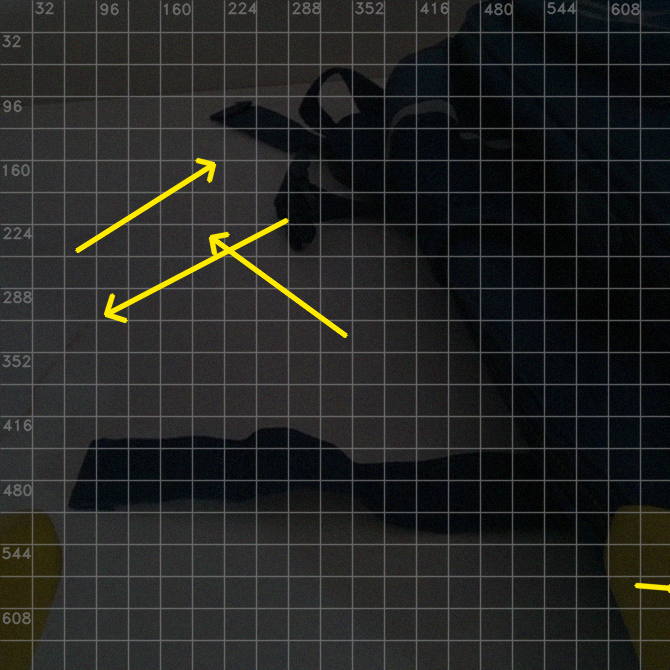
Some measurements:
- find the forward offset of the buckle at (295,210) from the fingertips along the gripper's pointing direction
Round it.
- 0.19 m
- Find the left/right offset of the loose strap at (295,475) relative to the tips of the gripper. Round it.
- 0.01 m to the left
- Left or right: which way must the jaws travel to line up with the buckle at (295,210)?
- left
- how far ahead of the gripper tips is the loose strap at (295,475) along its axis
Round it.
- 0.06 m
